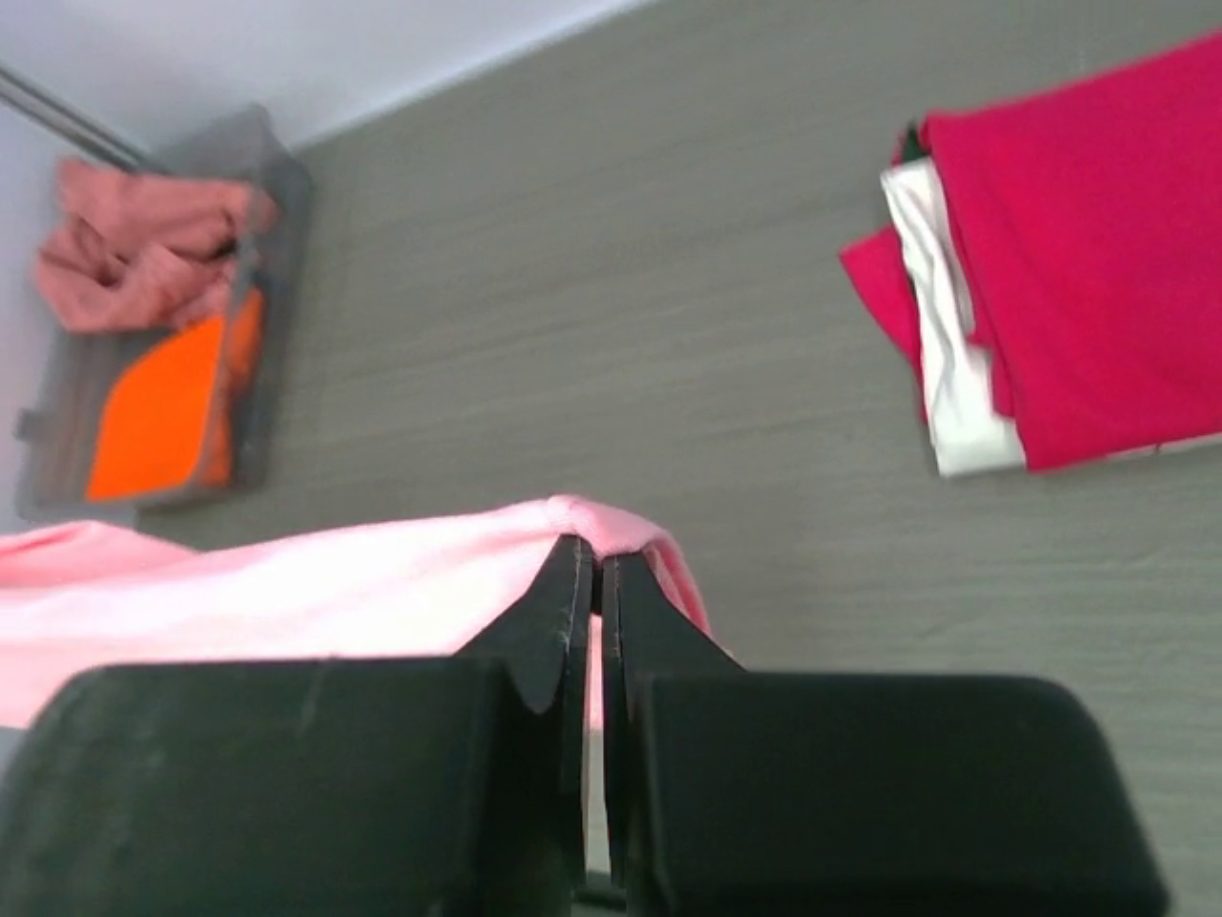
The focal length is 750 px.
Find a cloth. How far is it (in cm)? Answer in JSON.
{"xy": [138, 256], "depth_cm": 81.2}
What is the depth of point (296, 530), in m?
0.66
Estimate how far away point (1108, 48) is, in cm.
44.3
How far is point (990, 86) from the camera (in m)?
0.47
